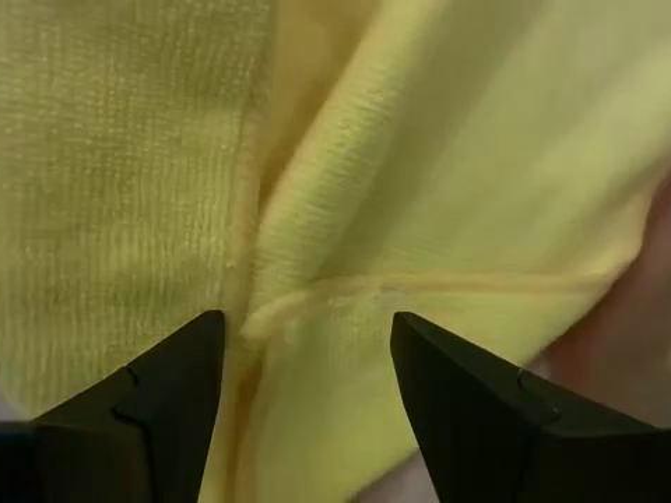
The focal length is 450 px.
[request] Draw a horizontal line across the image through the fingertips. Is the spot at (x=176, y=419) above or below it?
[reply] In the image, the spot at (x=176, y=419) is below the fingertips.
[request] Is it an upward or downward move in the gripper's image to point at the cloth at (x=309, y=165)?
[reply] Looks like up.
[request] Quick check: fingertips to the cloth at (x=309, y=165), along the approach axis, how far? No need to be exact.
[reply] Roughly 2 cm ahead of the tips.
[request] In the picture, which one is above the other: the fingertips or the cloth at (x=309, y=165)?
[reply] In the picture, the cloth at (x=309, y=165) is above the fingertips.
